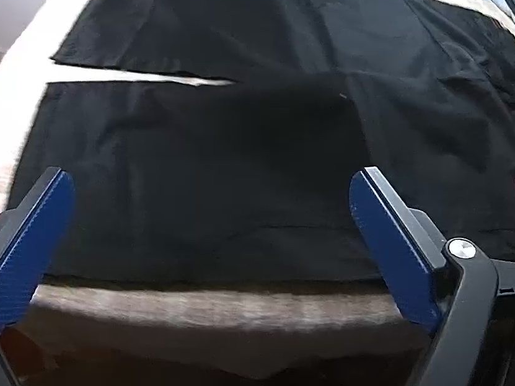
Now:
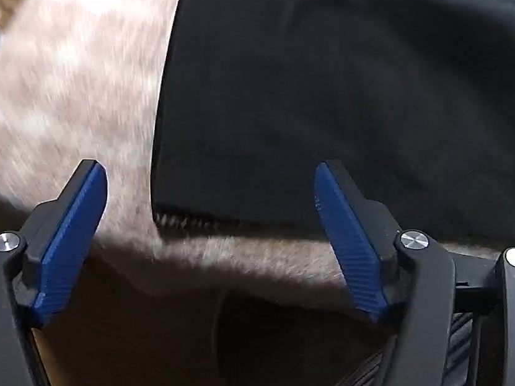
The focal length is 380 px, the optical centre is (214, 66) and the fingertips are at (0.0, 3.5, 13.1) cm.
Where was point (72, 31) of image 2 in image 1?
out of view
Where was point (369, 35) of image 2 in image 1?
[156, 142]
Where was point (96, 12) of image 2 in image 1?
out of view
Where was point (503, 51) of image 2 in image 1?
[294, 117]
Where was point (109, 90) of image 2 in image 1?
out of view
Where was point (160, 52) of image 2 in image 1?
[10, 182]
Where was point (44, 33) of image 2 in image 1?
out of view
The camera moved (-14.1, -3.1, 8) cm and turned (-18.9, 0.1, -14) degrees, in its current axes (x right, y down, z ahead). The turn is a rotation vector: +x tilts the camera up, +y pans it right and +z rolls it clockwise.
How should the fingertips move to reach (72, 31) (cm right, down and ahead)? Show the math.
Match in image 1: out of view, so can't triangulate
Estimated depth ≈ 18.6 cm
Right of the camera ≈ -7.3 cm
Down from the camera ≈ -1.8 cm
Offset = (right, down, depth) − fingertips = (-7.3, -1.8, 18.6) − (0.0, 3.5, 13.1) = (-7.3, -5.3, 5.5) cm
Between the fingers? no
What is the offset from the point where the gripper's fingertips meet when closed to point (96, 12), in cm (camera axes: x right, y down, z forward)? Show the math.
Match in image 1: out of view, so can't triangulate
Estimated depth ≈ 19.4 cm
Right of the camera ≈ -6.3 cm
Down from the camera ≈ -2.8 cm
Offset = (right, down, depth) − fingertips = (-6.3, -2.8, 19.4) − (0.0, 3.5, 13.1) = (-6.3, -6.3, 6.3) cm
Between the fingers? no
